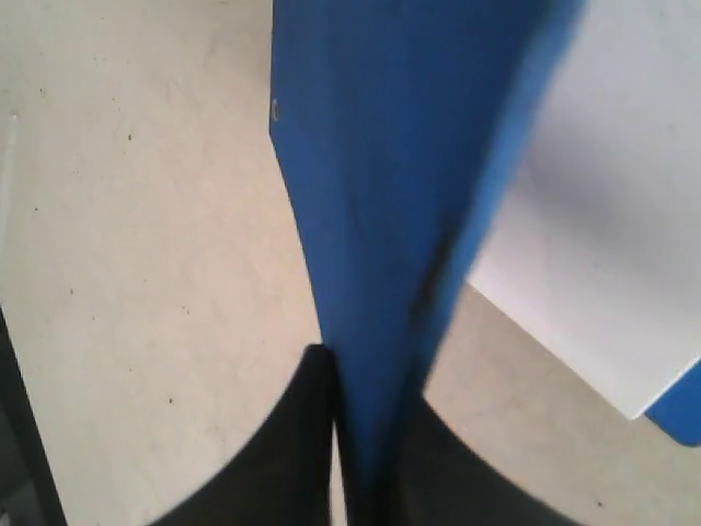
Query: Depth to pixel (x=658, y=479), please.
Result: It's roughly 13.8 centimeters from the lens.
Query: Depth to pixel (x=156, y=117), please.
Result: It's roughly 27.2 centimeters from the lens.
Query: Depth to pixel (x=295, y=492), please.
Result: It's roughly 6.7 centimeters from the lens.
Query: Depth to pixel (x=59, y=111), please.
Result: It's roughly 32.9 centimeters from the lens.
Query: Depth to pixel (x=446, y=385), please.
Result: It's roughly 17.2 centimeters from the lens.
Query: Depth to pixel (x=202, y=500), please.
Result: It's roughly 6.7 centimeters from the lens.
